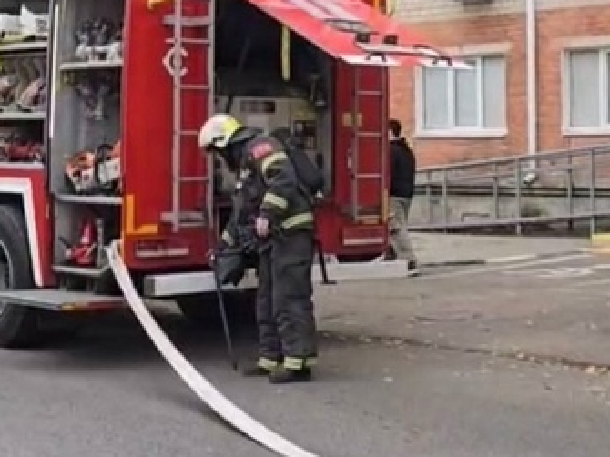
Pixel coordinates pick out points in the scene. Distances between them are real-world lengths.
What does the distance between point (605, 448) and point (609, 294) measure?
244 inches

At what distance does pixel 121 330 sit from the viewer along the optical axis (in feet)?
38.6

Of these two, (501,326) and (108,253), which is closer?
(108,253)

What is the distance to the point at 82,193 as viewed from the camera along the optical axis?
10.1 meters

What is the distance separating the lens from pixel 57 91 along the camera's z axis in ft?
33.4

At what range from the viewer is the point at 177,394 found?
8.97 m

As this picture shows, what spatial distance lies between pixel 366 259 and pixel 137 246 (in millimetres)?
2067

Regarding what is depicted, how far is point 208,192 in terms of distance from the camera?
995cm

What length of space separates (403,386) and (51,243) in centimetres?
271

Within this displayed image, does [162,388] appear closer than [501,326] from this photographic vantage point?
Yes

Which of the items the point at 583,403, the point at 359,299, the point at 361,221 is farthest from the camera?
the point at 359,299

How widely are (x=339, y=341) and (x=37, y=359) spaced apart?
2286 mm

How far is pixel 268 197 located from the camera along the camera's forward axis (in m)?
9.07

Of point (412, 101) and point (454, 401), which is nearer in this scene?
point (454, 401)

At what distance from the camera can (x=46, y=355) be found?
10.5m

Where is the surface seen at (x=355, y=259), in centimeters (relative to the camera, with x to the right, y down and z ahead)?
(38, 23, 1096)

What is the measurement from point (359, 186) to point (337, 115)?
57cm

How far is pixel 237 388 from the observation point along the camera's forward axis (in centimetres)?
910

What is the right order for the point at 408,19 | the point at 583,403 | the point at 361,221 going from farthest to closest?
1. the point at 408,19
2. the point at 361,221
3. the point at 583,403

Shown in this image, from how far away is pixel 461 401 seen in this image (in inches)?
339

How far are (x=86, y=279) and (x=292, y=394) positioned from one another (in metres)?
1.89

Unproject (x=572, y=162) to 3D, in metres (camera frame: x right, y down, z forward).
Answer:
(3.91, -0.95, 21.02)

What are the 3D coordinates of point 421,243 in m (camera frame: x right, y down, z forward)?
(1.58, 0.20, 19.67)
